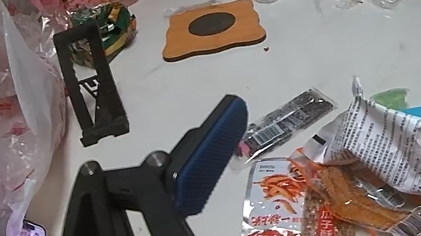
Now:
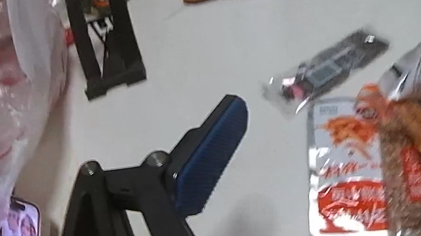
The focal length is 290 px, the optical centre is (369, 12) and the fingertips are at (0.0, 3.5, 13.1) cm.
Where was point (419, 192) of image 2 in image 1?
out of view
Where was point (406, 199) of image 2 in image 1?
out of view
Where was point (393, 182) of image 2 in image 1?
[308, 235]
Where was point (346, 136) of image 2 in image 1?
[276, 192]
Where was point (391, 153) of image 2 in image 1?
[311, 210]
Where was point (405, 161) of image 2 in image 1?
[320, 219]
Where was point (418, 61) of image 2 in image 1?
[336, 132]
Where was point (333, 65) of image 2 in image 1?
[277, 126]
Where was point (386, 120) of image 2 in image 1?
[312, 181]
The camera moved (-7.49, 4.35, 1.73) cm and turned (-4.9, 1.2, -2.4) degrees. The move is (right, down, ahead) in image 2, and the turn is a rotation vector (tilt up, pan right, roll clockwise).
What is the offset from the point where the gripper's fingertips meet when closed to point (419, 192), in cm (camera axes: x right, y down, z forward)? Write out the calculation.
Match in image 1: out of view, so can't triangulate
Estimated depth ~ 16.0 cm
Right of the camera ~ 3.2 cm
Down from the camera ~ 11.7 cm
Offset = (right, down, depth) - fingertips = (3.2, 11.7, 16.0) - (0.0, 3.5, 13.1) = (3.2, 8.2, 2.9) cm
Between the fingers? no
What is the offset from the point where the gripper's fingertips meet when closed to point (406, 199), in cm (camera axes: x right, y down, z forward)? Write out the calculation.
Match in image 1: out of view, so can't triangulate
Estimated depth ~ 15.6 cm
Right of the camera ~ 2.3 cm
Down from the camera ~ 11.9 cm
Offset = (right, down, depth) - fingertips = (2.3, 11.9, 15.6) - (0.0, 3.5, 13.1) = (2.3, 8.4, 2.5) cm
Between the fingers? no
